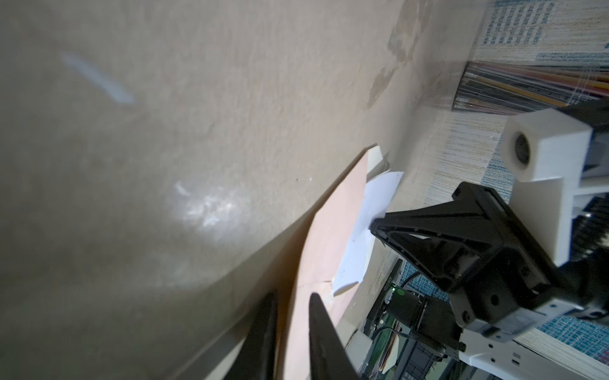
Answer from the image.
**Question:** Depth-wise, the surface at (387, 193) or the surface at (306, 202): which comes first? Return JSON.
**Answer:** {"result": "surface at (306, 202)"}

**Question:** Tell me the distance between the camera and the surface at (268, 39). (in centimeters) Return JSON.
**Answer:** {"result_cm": 5.4}

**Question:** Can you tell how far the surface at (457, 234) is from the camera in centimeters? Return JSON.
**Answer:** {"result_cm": 15.3}

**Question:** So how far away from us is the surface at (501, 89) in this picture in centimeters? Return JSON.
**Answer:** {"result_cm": 34.7}

